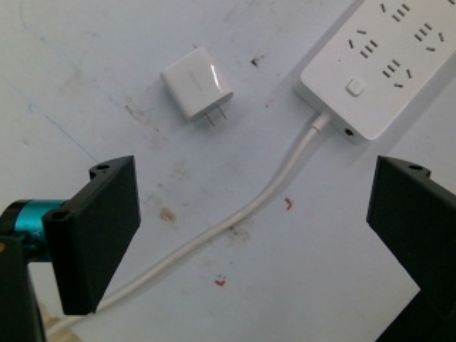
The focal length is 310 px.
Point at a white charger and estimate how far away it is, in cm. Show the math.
Location: (200, 90)
Edge pixels: (181, 60), (212, 109)
Apparent span = √((212 - 181)² + (109 - 60)²) = 58 px
Real span ≈ 5.0 cm
Distance from the camera = focal length × real span / apparent span = 310 × 5.0 / 58 = 26.7 cm
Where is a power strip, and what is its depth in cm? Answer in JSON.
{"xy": [399, 37], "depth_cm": 26.1}
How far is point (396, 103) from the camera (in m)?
0.26
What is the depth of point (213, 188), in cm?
28.7
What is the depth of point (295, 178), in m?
0.29
